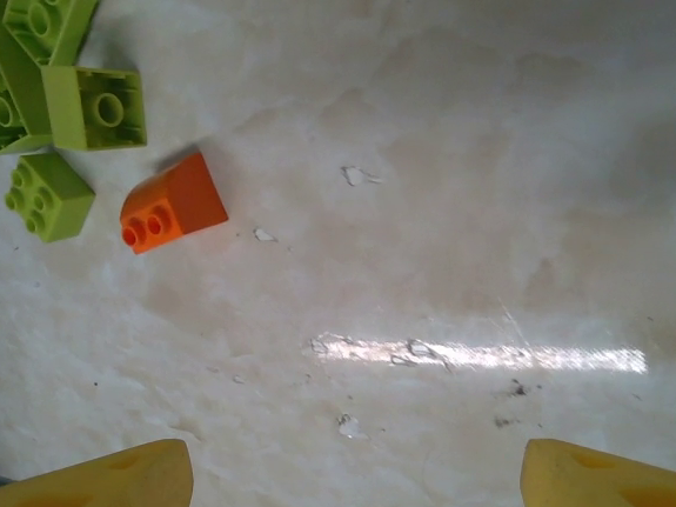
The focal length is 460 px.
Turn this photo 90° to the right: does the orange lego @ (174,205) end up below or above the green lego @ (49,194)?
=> below
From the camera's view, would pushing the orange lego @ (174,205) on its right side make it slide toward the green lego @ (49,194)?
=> yes
